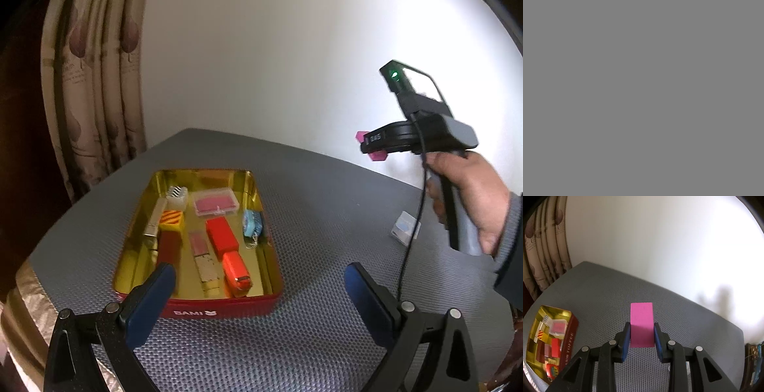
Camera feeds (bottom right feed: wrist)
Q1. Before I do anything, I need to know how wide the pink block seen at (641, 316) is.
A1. 2.8 cm

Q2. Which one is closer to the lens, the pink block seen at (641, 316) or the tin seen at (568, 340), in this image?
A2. The pink block

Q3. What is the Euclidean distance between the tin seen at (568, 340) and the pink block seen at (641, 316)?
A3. 21.2 cm

